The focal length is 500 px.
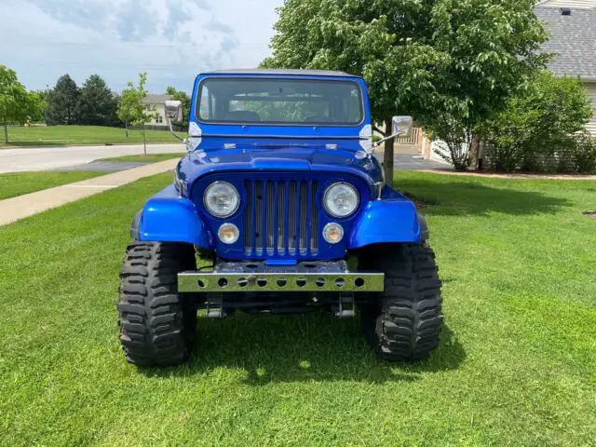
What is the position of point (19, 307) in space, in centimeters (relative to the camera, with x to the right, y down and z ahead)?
(-236, 71, 420)

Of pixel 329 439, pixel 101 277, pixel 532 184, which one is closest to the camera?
pixel 329 439

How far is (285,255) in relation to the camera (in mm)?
3078

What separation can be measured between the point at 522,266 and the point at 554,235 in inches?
86.7

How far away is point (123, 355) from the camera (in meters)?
3.39

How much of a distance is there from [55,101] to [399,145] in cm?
5406

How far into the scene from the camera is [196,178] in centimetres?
289

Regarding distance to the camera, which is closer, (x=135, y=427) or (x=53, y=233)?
(x=135, y=427)

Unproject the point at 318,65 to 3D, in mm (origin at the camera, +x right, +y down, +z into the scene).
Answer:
(323, -2550, 8023)

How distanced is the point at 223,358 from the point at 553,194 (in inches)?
439

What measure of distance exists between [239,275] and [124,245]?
4.14 m

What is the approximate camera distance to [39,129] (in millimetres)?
53312

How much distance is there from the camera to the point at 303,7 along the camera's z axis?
28.9 ft

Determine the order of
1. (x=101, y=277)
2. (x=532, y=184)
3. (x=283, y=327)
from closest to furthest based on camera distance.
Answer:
(x=283, y=327)
(x=101, y=277)
(x=532, y=184)

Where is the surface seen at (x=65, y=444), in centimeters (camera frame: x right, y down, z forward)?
(-116, 111, 248)

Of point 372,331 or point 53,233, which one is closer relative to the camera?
point 372,331

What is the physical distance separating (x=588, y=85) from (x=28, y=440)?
19.6 m

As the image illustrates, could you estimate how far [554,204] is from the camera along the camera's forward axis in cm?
1050

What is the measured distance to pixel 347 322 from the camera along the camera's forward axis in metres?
4.01

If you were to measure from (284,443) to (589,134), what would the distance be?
1745 cm

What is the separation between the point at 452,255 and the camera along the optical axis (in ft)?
20.2

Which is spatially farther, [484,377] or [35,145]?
[35,145]

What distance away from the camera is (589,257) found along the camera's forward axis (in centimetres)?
618
